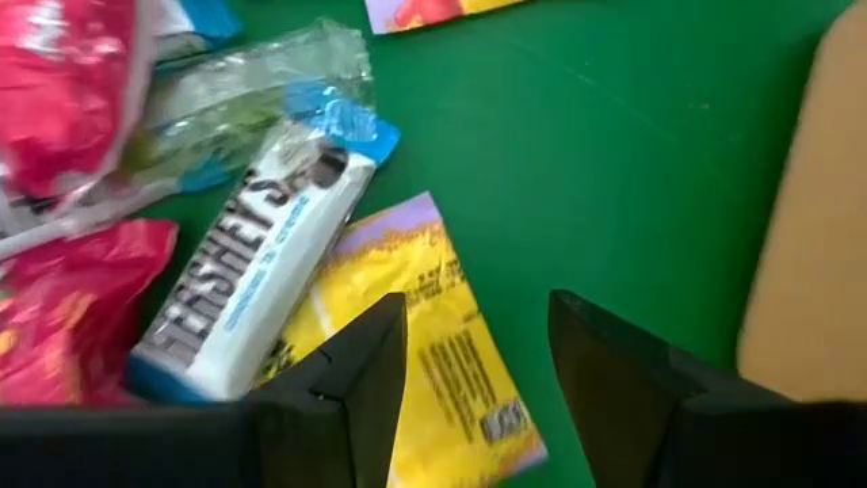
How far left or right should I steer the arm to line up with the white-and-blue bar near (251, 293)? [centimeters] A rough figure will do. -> 6 cm left
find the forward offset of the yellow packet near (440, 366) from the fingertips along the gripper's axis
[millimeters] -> 5 mm
